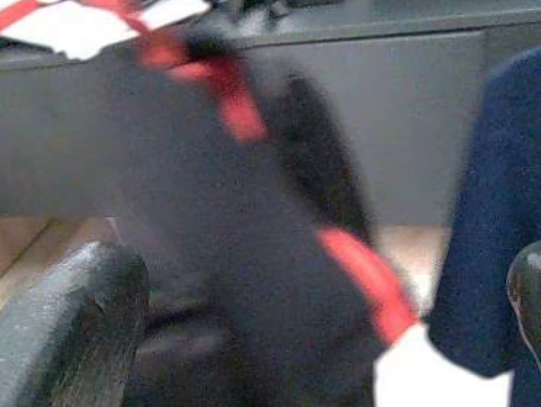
[request] I want the one farther from the camera, the spot at pixel [73, 375] or the spot at pixel [530, 292]. Reply in plain English.
[reply] Of the spot at pixel [73, 375] and the spot at pixel [530, 292], the more distant from the viewpoint is the spot at pixel [530, 292].
[request] Find how much deeper the spot at pixel [110, 260] is than the spot at pixel [67, 401] in this image. Reply in plain English.
[reply] From the viewpoint, the spot at pixel [110, 260] is farther than the spot at pixel [67, 401] by approximately 2.3 centimetres.
[request] Find the depth of the spot at pixel [140, 269]. Reply in plain English.
[reply] Seen from the camera, the spot at pixel [140, 269] lies at a depth of 10.0 centimetres.
[request] Can you tell how far the spot at pixel [105, 393] is from the camera? Reply in plain English.
[reply] The distance from the camera to the spot at pixel [105, 393] comes out to 7.9 centimetres.
[request] Give me the depth of the spot at pixel [127, 280]. Reply in plain English.
[reply] Along the camera's viewing axis, the spot at pixel [127, 280] is 9.1 centimetres out.
